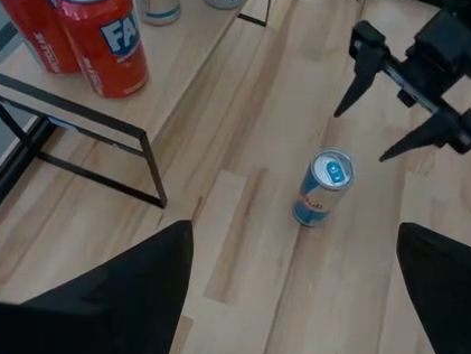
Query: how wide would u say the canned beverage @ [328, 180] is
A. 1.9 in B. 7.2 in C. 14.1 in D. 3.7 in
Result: A. 1.9 in
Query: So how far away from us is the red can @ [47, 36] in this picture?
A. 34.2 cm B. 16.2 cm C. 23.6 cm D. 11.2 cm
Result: A. 34.2 cm
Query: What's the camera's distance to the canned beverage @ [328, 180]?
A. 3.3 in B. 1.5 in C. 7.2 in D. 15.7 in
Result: D. 15.7 in
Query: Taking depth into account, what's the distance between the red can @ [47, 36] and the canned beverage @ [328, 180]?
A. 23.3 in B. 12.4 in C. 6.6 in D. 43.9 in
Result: B. 12.4 in
